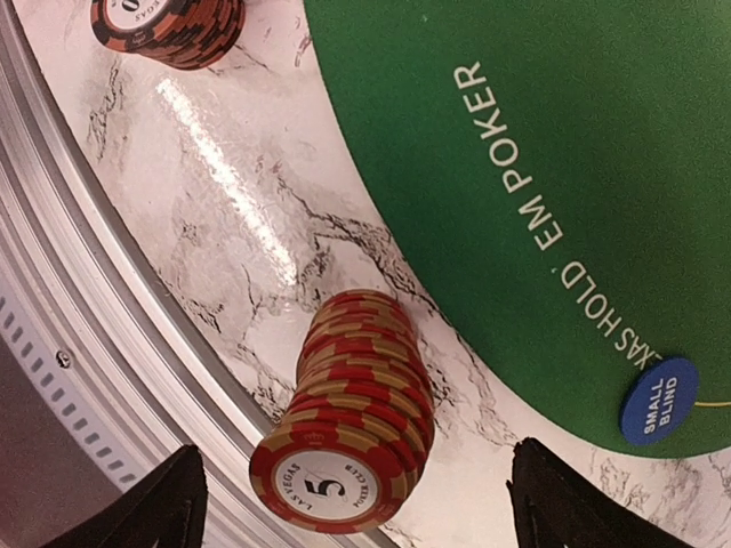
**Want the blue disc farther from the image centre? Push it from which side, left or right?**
Left.

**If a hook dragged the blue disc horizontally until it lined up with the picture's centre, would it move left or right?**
Left.

